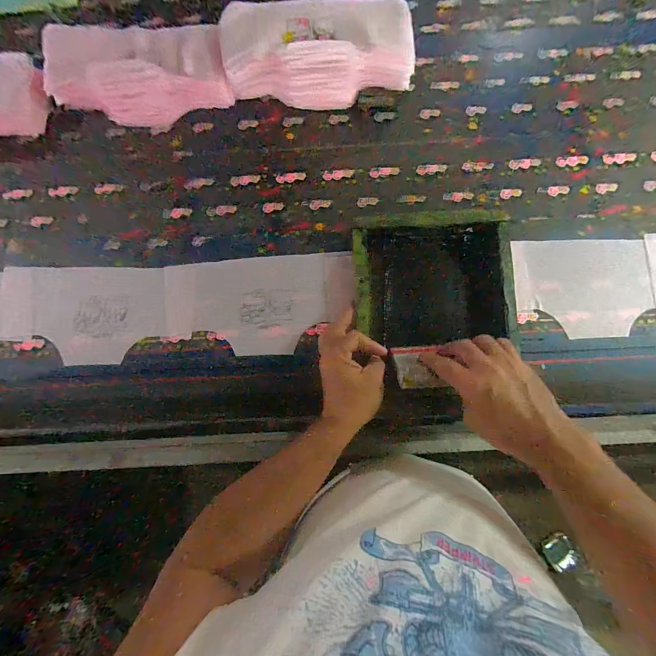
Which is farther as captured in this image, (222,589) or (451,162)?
(451,162)

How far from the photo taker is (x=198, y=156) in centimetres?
53.5

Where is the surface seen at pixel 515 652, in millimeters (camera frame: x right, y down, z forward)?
(125, 216, 205)

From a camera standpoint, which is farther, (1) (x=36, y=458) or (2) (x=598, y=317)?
(1) (x=36, y=458)

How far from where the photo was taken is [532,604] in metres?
0.25

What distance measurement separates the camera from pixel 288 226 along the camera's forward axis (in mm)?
516

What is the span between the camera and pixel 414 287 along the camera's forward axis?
469mm

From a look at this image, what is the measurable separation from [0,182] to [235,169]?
417 millimetres

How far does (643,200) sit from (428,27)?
1.551 ft

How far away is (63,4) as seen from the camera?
0.61m

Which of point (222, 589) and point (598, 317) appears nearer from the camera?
point (222, 589)

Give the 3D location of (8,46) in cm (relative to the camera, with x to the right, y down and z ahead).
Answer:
(-57.3, -50.5, 58.1)

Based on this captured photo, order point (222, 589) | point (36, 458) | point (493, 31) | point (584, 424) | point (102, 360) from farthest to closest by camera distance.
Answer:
point (36, 458), point (493, 31), point (102, 360), point (584, 424), point (222, 589)

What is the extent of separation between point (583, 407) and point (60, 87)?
3.205ft

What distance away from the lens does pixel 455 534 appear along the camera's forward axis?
0.30 meters

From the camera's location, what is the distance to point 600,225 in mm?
487

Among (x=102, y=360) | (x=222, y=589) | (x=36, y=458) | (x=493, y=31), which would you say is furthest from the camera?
(x=36, y=458)

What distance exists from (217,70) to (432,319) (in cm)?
53.1

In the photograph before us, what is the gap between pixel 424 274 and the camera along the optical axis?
46.9 cm

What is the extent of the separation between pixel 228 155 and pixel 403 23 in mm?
341

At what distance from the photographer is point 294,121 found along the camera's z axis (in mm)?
535

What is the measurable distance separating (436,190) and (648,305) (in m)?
0.36

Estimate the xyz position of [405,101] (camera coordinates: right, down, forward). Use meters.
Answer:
(0.133, -0.387, 0.533)
